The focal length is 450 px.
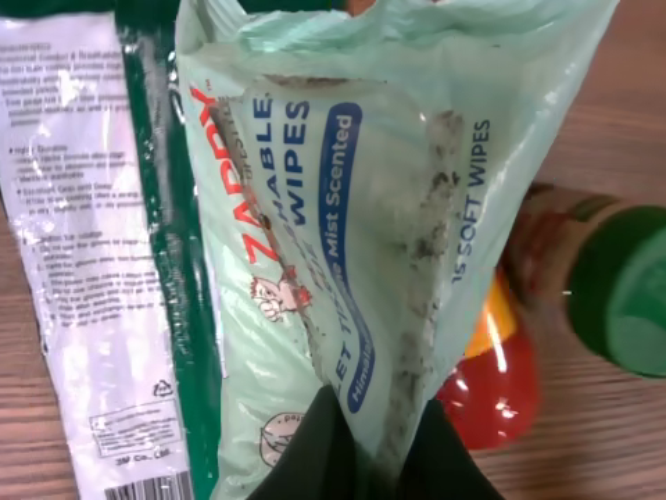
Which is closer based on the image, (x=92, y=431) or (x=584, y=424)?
(x=92, y=431)

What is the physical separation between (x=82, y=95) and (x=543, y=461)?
0.312m

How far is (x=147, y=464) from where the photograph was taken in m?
0.214

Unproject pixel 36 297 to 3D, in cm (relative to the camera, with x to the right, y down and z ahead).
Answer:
(-11.7, 1.9, 19.0)

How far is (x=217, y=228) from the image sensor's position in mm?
181

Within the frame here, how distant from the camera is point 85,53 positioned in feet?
0.560

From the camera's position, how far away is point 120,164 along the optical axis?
18.1cm

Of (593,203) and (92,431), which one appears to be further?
(92,431)

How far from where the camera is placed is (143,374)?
20.3cm

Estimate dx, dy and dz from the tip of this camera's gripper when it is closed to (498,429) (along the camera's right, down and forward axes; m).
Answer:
(0.063, 0.044, 0.094)

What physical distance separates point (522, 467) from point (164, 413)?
0.214 metres

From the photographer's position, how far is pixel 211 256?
0.189 metres

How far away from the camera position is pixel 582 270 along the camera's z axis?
0.164m

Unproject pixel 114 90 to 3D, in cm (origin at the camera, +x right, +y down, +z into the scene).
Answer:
(-8.0, -5.9, 17.4)

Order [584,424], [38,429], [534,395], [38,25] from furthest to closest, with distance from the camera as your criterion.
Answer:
[584,424]
[38,429]
[534,395]
[38,25]

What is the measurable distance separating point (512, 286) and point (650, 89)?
13.1 cm

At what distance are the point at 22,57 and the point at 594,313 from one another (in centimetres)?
22.6

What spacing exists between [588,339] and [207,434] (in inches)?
6.78

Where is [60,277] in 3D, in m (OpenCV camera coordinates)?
(-0.107, 0.011, 0.188)

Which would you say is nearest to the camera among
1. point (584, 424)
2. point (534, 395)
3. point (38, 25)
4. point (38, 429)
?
point (38, 25)

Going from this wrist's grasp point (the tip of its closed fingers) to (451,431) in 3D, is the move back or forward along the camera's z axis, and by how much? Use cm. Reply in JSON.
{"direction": "back", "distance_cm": 2.3}

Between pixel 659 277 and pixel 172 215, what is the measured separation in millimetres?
188

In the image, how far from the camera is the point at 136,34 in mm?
171

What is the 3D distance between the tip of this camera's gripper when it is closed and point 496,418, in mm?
118

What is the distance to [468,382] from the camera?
0.606 ft

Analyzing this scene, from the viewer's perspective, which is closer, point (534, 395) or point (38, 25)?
point (38, 25)

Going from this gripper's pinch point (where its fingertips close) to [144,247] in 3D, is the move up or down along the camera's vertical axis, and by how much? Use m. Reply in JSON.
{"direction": "up", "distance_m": 0.035}
